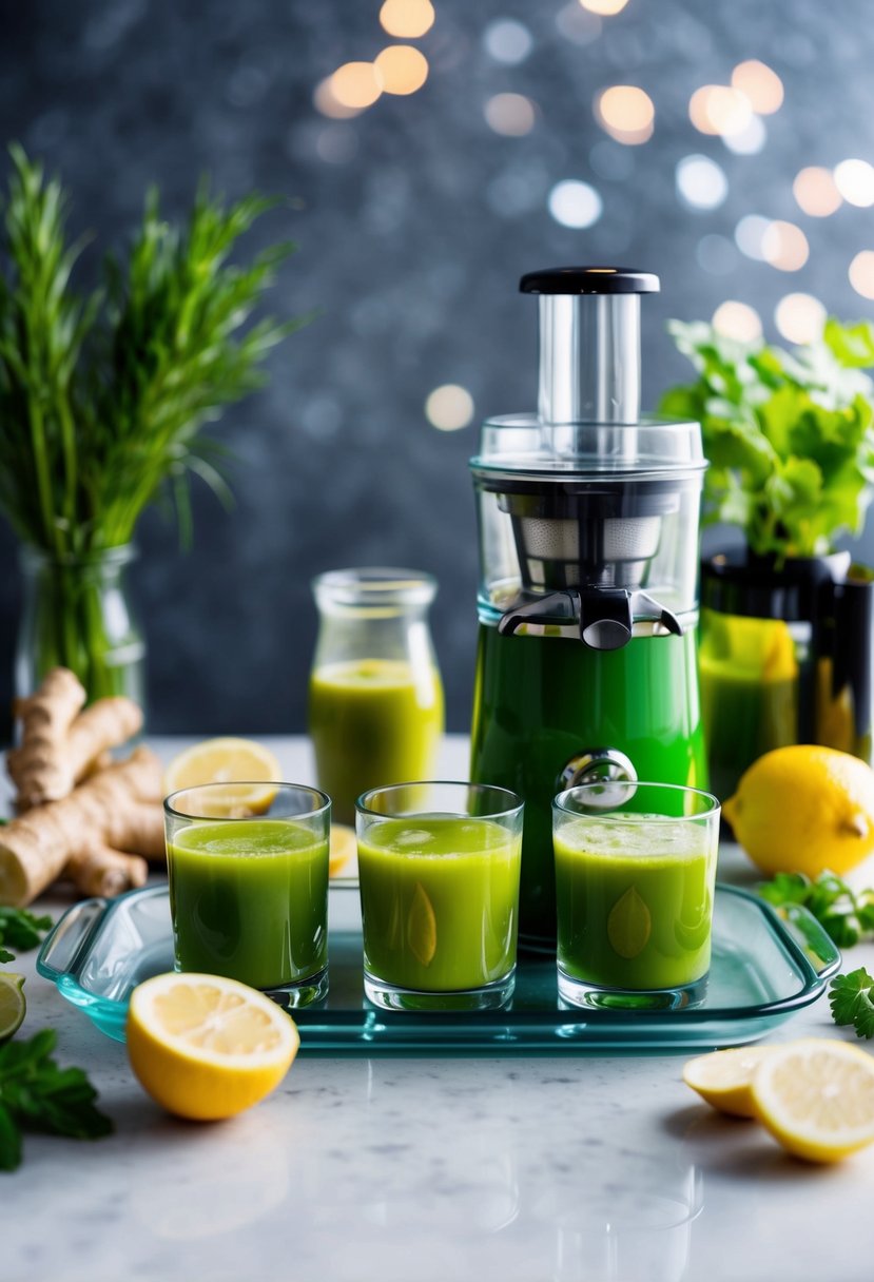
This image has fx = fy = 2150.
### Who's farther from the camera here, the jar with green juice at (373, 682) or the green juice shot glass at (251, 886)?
The jar with green juice is deeper.

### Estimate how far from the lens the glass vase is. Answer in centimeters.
Depth: 127.8 cm.

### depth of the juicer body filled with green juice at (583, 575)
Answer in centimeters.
It's roughly 93.1 cm from the lens.

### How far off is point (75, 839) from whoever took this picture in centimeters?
It's about 105.0 cm away.

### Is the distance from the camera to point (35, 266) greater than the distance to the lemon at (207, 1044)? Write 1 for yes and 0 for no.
1

